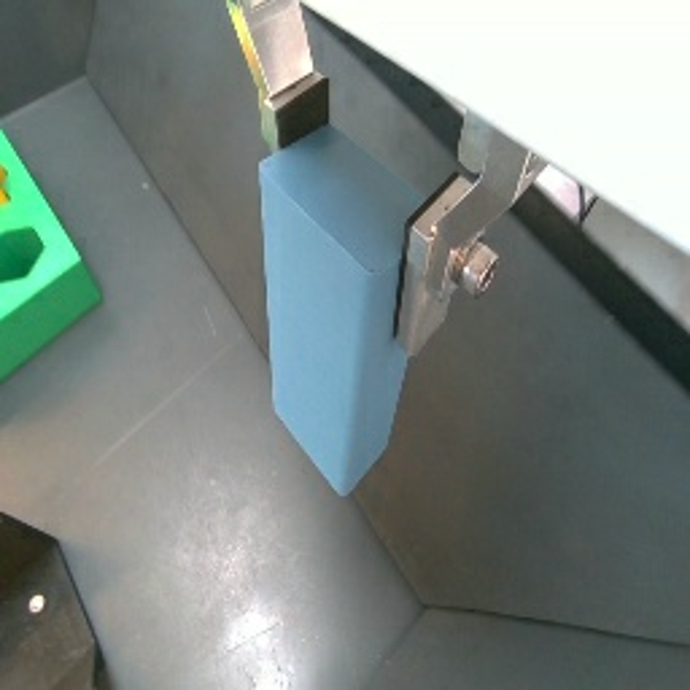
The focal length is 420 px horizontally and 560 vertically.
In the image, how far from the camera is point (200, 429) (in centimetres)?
38.3

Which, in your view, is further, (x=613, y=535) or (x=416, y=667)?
(x=416, y=667)

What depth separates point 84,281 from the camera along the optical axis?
40.5cm

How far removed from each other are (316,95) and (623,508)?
9.90 inches

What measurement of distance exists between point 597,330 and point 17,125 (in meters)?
0.65

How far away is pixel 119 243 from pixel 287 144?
0.39 meters

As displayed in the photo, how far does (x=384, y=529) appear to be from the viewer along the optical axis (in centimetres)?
34.3

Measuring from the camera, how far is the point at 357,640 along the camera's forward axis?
1.069 feet

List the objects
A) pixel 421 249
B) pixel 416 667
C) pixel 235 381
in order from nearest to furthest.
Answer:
pixel 421 249 → pixel 416 667 → pixel 235 381

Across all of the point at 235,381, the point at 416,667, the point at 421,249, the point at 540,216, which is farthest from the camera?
the point at 235,381

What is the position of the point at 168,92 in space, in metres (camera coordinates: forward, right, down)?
(0.461, -0.186, -0.209)

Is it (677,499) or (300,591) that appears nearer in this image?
(677,499)

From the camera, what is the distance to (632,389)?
0.803 ft

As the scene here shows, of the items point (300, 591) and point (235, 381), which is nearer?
point (300, 591)

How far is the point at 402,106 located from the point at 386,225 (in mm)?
224

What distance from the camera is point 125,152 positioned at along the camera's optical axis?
51.0cm

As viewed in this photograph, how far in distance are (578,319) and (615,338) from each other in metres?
0.02

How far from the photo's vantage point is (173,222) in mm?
472

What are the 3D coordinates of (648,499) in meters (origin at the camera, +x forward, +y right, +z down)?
(0.243, 0.182, 0.068)

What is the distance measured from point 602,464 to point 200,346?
342 millimetres

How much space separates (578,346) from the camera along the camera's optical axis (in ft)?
0.85

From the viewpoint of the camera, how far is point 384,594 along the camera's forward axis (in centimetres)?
33.9

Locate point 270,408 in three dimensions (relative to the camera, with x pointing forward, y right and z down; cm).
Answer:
(39.4, -6.2, 4.5)
